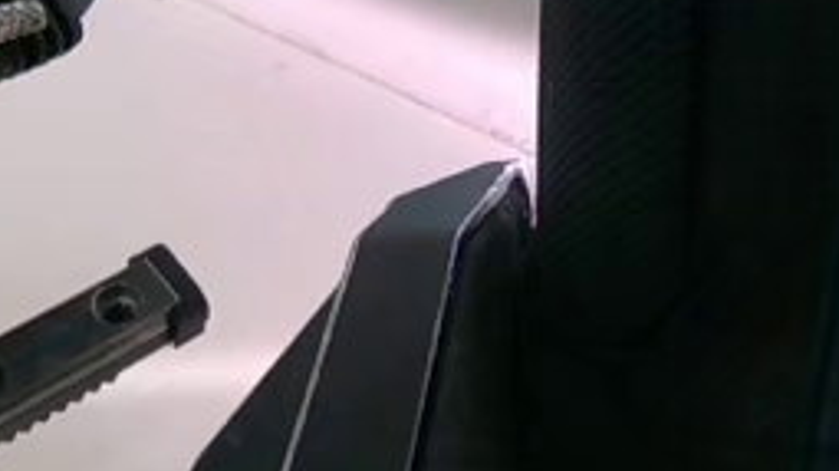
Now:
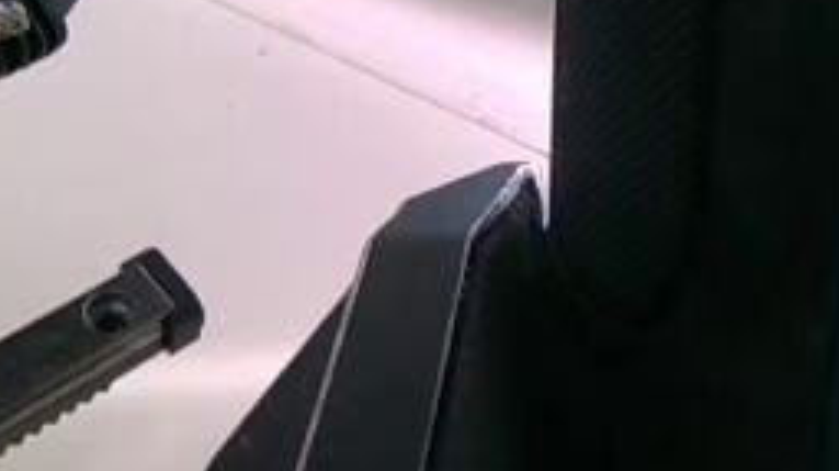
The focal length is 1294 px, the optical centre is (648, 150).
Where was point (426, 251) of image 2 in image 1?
on the gripper
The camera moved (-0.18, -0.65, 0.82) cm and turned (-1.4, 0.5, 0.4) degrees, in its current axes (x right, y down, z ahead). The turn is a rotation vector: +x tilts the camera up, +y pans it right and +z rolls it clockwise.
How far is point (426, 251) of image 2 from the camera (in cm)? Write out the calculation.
Match in image 1: it moves with the camera, so can't triangulate
Depth by eye ~ 7.6 cm
